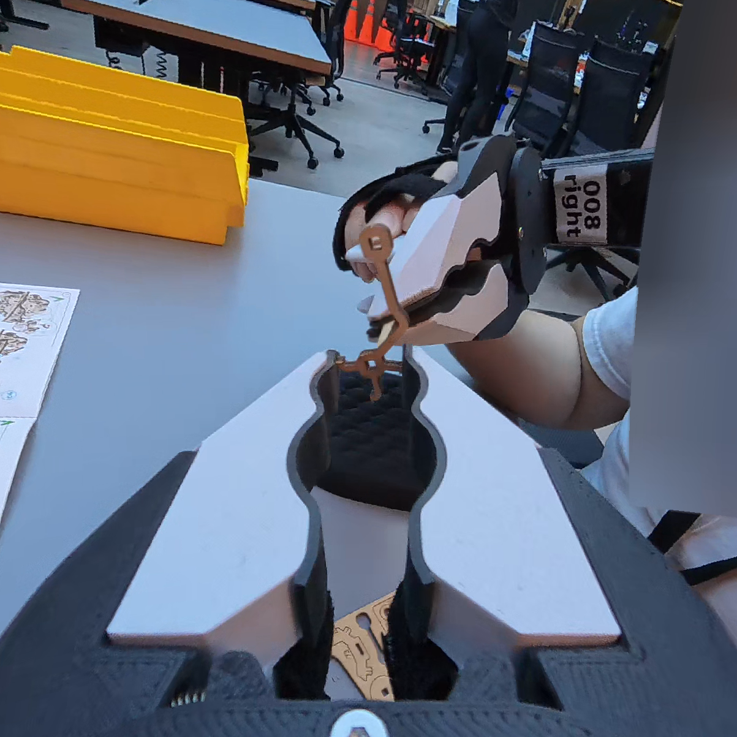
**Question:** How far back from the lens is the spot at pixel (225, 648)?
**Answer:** 62 mm.

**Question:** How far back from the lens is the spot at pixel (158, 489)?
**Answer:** 86 mm.

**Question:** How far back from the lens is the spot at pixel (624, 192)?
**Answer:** 241 mm.

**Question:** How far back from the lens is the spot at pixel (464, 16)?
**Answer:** 4146 mm.

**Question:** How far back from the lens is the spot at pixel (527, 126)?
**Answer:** 3422 mm.

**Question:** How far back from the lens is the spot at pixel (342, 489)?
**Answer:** 322 mm.

